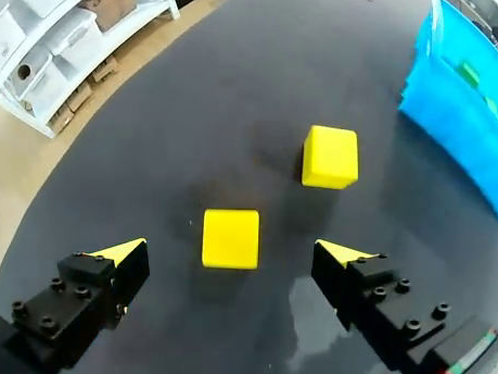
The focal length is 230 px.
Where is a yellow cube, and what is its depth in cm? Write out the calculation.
Location: (230, 231)
Endpoints: (203, 238), (257, 240)
Span in the image = √((257 - 203)² + (240 - 238)²) = 54 px
Physical span ≈ 2.9 cm
Depth = focal length · physical span / span in the image = 230 · 2.9 / 54 = 12.4 cm
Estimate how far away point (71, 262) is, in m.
0.06
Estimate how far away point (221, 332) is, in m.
0.12
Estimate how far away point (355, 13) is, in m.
0.21
